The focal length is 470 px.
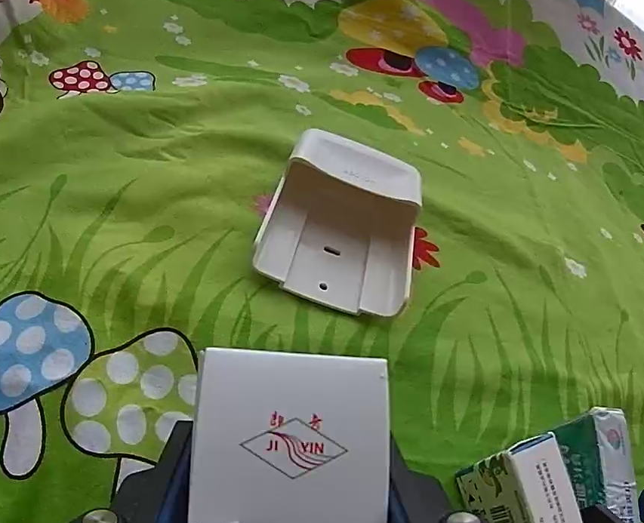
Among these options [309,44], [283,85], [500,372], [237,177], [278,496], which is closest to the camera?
[278,496]

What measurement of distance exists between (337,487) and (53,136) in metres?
0.20

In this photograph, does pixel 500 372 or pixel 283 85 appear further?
pixel 283 85

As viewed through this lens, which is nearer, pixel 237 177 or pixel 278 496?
pixel 278 496

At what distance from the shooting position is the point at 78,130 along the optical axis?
0.653ft

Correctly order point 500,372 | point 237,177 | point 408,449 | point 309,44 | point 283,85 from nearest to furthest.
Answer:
point 408,449, point 500,372, point 237,177, point 283,85, point 309,44

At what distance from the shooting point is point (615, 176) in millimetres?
352

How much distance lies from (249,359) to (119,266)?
9.2cm

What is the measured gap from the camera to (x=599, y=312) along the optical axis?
9.60 inches

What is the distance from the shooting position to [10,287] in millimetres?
141

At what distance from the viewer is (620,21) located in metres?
0.40

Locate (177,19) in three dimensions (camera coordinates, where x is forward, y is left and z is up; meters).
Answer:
(0.275, 0.093, 0.167)

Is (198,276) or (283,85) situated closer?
(198,276)

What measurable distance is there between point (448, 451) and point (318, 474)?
0.322 feet

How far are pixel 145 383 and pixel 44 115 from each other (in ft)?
0.48

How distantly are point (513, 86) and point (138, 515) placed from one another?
40.4cm

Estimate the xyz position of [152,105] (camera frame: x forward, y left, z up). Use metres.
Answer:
(0.224, 0.087, 0.084)

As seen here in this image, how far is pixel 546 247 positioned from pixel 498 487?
0.17 metres

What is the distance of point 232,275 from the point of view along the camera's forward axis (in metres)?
0.18

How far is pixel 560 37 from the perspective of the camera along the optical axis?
37.9 cm

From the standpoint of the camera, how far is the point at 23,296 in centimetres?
14.0

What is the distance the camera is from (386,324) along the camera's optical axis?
0.617ft

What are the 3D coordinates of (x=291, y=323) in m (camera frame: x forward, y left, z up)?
(0.175, 0.011, -0.023)
